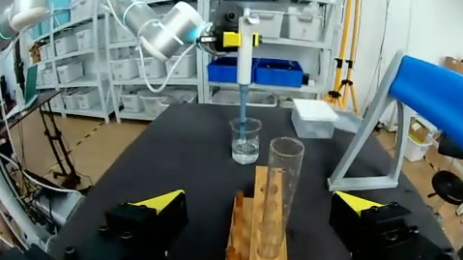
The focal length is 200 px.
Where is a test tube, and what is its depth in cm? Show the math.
Location: (285, 188)
Opposite edges: (265, 196), (292, 199)
Size in the image = sqrt((292 - 265)^2 + (199 - 196)^2) = 27 px
Real size ≈ 1.8 cm
Depth = focal length * real size / size in the image = 200 * 1.8 / 27 = 13.3 cm
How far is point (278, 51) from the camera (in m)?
2.201
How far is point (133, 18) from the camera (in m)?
0.479
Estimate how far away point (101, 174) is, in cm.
128.2
